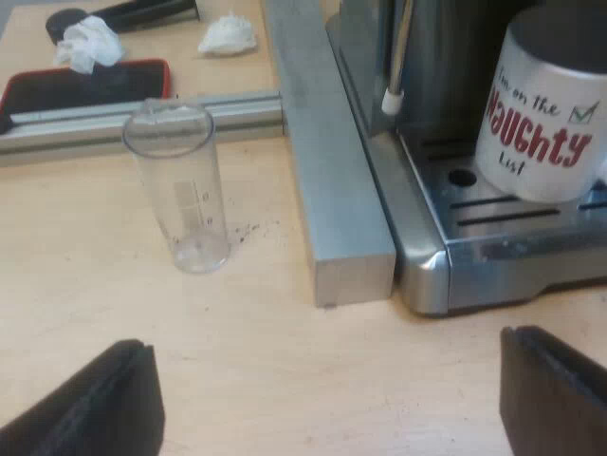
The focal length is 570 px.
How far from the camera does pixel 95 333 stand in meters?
0.364

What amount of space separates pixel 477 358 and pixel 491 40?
20.0 centimetres

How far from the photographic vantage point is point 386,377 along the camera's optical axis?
1.119ft

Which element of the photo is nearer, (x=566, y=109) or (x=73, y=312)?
(x=566, y=109)

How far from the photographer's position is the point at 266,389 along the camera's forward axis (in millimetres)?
337

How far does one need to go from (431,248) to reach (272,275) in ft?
0.370

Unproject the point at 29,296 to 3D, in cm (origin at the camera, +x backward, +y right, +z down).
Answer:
(-38.3, -18.6, 3.6)

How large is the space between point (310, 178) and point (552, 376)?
0.301 meters

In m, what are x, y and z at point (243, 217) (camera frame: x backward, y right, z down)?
(-0.428, -0.051, -0.019)

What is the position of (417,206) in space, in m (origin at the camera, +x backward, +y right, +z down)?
(-0.362, 0.067, -0.022)

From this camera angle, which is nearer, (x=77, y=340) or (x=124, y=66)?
(x=77, y=340)

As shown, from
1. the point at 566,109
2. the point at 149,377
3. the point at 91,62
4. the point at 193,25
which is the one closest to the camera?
the point at 149,377

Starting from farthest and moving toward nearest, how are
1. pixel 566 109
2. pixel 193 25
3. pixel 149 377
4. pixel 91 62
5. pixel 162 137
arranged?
1. pixel 193 25
2. pixel 91 62
3. pixel 162 137
4. pixel 566 109
5. pixel 149 377

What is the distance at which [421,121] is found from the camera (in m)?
0.408

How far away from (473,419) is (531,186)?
0.141m

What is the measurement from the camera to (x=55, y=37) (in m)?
0.576

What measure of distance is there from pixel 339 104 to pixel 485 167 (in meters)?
0.130

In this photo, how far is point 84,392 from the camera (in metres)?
0.092

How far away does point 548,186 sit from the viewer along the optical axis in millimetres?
345

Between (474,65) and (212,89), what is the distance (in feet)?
0.822

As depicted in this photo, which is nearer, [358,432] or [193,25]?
[358,432]

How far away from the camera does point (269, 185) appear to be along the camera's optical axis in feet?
1.477

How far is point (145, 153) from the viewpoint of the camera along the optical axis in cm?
34.0
